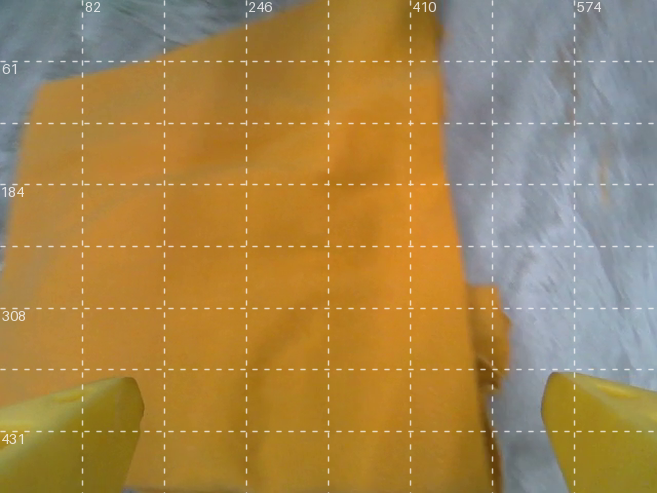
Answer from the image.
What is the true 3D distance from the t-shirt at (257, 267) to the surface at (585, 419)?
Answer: Around 16.2 cm, point to point.
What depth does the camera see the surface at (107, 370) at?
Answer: It's 20.7 cm away.
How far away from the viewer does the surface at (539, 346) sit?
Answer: Roughly 16.6 cm.
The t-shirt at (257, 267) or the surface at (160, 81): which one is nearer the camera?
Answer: The t-shirt at (257, 267) sits closer.
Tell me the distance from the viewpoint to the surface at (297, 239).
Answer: Maybe 20.8 cm.
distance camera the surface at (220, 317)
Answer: Approximately 20.5 cm.
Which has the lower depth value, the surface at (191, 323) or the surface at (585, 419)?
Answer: The surface at (585, 419) is nearer the lens.
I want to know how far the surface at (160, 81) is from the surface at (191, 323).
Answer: approx 18.8 cm
